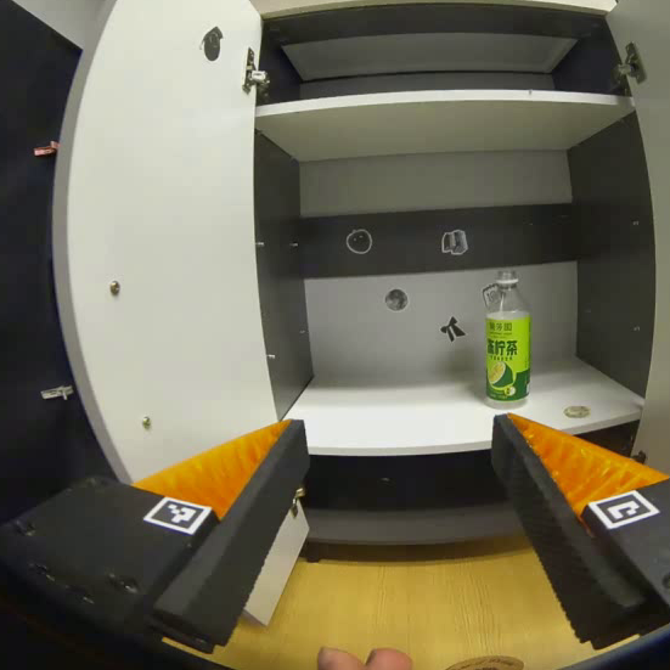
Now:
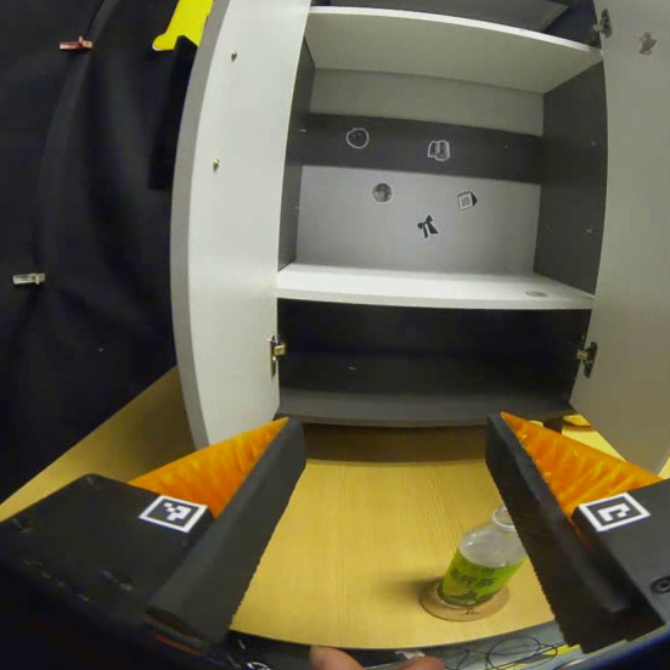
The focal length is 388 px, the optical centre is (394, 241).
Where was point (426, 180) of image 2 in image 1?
[444, 279]
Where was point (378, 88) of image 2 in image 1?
[372, 175]
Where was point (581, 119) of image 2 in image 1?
[620, 187]
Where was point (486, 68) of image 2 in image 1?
[494, 136]
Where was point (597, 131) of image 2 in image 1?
[639, 208]
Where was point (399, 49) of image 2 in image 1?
[383, 132]
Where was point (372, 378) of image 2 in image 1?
[407, 500]
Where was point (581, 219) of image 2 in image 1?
[627, 315]
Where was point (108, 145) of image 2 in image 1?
hidden
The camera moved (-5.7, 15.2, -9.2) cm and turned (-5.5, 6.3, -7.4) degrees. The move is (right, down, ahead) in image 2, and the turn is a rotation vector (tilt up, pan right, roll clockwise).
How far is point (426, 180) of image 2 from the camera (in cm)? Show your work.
Match in image 1: (444, 279)
Lens distortion: too large to triangulate
Depth ≈ 76.4 cm
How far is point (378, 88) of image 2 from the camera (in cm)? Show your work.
Match in image 1: (372, 175)
Lens distortion: too large to triangulate
Depth ≈ 74.0 cm
